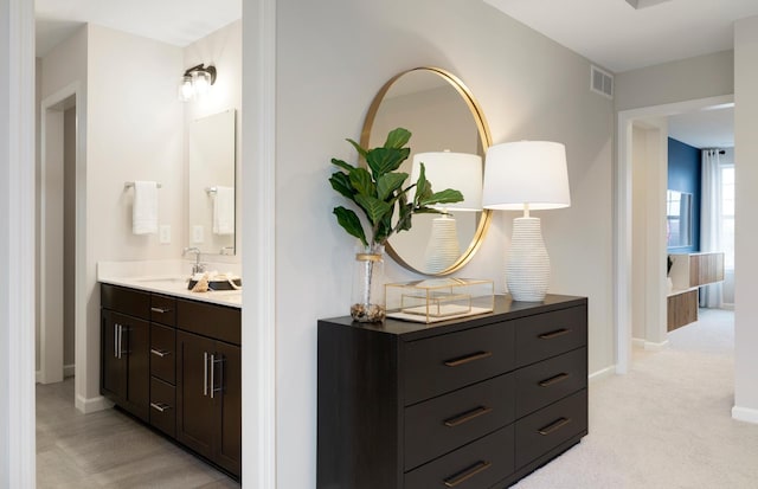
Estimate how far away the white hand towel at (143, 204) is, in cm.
356.4
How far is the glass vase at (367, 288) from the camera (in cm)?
219.5
